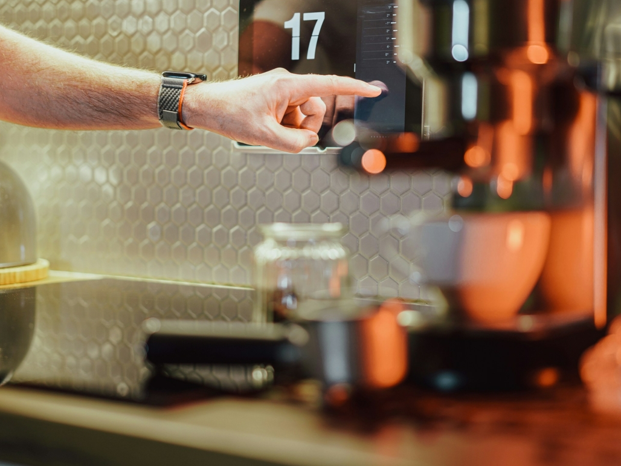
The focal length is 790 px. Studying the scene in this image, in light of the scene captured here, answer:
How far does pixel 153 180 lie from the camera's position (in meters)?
1.44

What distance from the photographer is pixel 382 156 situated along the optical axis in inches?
24.2

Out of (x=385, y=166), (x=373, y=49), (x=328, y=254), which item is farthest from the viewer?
(x=373, y=49)

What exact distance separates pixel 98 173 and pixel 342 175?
506 millimetres

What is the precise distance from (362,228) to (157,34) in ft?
1.72

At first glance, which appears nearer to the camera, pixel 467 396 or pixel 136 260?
pixel 467 396

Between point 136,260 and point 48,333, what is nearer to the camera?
point 48,333

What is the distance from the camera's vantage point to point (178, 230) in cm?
141

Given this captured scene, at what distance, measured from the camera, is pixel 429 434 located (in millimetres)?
536

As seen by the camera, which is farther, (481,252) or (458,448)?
(481,252)

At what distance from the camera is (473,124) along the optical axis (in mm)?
669

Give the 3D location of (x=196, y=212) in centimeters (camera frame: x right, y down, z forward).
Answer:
(-20, -4, 139)

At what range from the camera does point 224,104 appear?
113 centimetres

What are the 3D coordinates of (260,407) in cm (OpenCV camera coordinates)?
(-4, 13, 60)

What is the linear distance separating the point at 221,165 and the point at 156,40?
10.4 inches

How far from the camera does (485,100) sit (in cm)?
66

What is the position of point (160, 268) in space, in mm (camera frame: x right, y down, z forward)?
(-272, 64, 1434)

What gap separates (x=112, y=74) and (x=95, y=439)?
0.80 meters

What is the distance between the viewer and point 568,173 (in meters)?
0.69

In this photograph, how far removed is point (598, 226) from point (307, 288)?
0.34 m

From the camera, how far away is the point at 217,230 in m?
1.38

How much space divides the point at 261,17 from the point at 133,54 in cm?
28

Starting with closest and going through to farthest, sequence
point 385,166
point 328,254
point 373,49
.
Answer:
point 385,166, point 328,254, point 373,49
